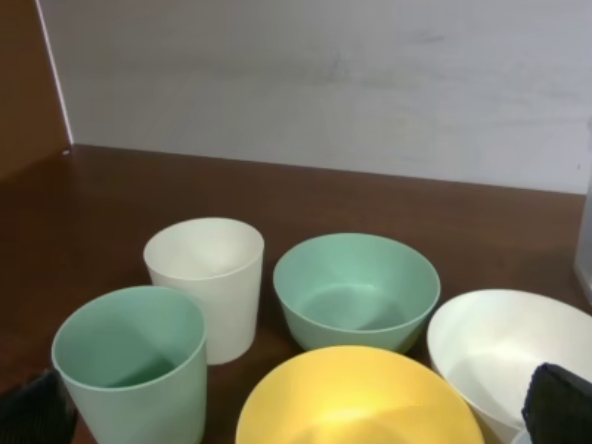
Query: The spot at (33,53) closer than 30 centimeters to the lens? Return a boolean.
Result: false
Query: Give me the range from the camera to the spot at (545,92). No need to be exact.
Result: 53 centimeters
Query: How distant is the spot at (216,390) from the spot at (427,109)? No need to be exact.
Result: 42 centimeters
